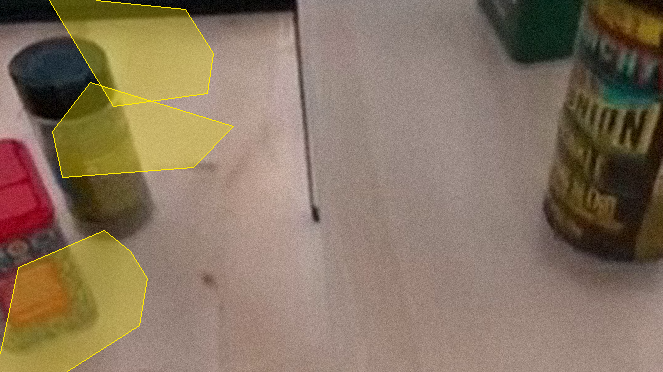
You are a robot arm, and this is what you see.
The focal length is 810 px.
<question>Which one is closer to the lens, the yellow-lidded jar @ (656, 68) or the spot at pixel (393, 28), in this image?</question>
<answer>the yellow-lidded jar @ (656, 68)</answer>
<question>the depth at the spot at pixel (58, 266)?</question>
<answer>0.413 m</answer>
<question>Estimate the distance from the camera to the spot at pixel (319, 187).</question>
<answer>0.299 m</answer>
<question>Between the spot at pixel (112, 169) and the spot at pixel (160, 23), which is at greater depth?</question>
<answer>the spot at pixel (160, 23)</answer>
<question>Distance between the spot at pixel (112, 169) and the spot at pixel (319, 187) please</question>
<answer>0.200 m</answer>
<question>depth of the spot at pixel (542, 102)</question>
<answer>0.331 m</answer>
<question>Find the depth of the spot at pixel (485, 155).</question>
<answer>0.309 m</answer>
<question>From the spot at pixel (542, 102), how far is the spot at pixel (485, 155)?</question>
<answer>0.043 m</answer>
